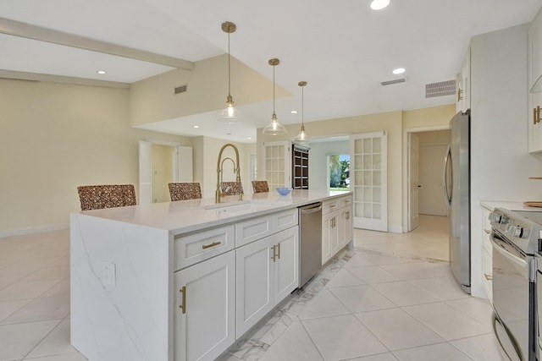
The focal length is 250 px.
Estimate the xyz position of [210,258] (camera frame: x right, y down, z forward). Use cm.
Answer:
(-32, 41, 132)

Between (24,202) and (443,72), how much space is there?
23.8ft

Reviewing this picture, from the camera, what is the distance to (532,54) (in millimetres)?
2023

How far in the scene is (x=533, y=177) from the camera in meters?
2.00

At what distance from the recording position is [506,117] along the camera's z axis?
7.11ft

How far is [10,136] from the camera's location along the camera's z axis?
4625mm

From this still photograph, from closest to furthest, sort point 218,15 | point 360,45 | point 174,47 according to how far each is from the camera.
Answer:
point 218,15 → point 360,45 → point 174,47

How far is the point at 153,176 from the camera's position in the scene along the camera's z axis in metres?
8.56

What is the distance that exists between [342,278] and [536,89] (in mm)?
2165

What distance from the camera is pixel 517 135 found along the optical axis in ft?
7.02

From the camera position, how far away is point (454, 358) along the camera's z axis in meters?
1.51

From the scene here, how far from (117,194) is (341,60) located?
2685 millimetres

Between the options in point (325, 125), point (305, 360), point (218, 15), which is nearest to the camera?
point (305, 360)

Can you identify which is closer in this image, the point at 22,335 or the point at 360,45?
the point at 22,335

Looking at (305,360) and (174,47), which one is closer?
(305,360)

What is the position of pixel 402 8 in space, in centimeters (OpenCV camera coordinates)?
(103, -135, 196)

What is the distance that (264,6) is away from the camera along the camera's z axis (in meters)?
1.98

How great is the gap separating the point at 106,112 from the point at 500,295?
718cm

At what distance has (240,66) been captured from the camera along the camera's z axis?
15.2 ft

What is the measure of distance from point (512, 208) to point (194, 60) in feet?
17.7

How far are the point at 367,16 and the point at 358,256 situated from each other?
9.10 feet

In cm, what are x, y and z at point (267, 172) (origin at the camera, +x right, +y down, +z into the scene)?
(-10, -19, 641)
